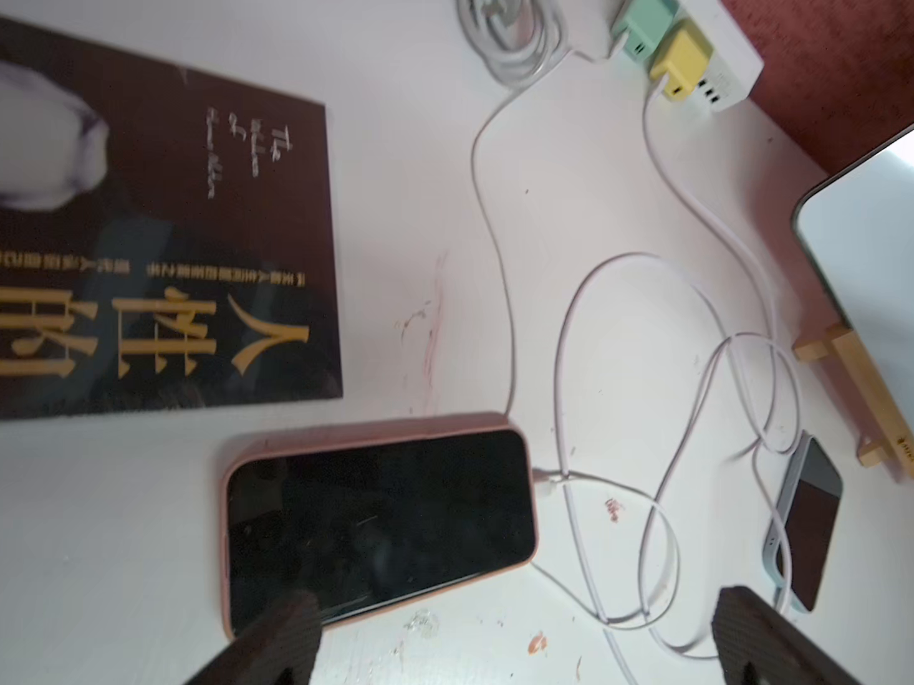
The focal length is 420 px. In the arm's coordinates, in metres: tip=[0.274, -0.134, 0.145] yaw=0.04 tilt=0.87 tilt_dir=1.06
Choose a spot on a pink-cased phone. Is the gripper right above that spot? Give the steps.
Pink-cased phone: at (376, 518)
Spot straight below the gripper: (375, 541)
Gap right in the image: about 0.000 m
Gap up in the image: about 0.010 m
Image right, in the arm's axes = (cos(yaw), sin(yaw)) = (cos(0.04), sin(0.04)) = (0.999, 0.040)
Image up, in the arm's axes = (-sin(yaw), cos(yaw)) = (-0.040, 0.999)
Move = gap right * image right + gap up * image up = 0.000 * (0.999, 0.040) + 0.010 * (-0.040, 0.999) = (0.000, 0.010) m
New position = tip + move = (0.274, -0.134) + (0.000, 0.010) = (0.274, -0.124) m
Length of the move = sqrt(0.000^2 + 0.010^2) = 0.010 m
Lined up (within 0.02 m)? 0.010 < 0.02, so yes
